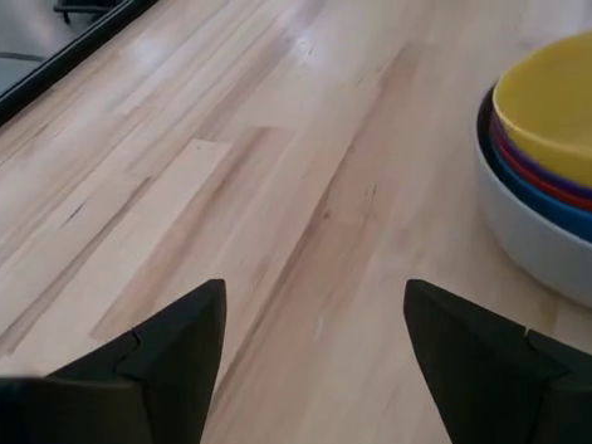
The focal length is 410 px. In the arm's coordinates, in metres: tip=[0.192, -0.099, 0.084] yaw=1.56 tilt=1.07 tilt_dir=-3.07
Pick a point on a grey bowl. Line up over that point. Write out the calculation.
Grey bowl: pixel (567, 263)
Going straight down, the gripper lands at: (336, 416)
Gap right in the image ≈ 0.100 m
Gap up in the image ≈ 0.039 m
Image right, in the arm's axes = (cos(yaw), sin(yaw)) = (cos(1.56), sin(1.56)) = (0.011, 1.000)
Image up, in the arm's axes = (-sin(yaw), cos(yaw)) = (-1.000, 0.011)
Move = gap right * image right + gap up * image up = 0.100 * (0.011, 1.000) + 0.039 * (-1.000, 0.011) = (-0.038, 0.100) m
Target = tip + move = (0.192, -0.099) + (-0.038, 0.100) = (0.154, 0.001) m
Length of the move = sqrt((-0.038)^2 + 0.100^2) = 0.107 m
Lined up before moving (within 0.02 m)? 0.107 >= 0.02, so no
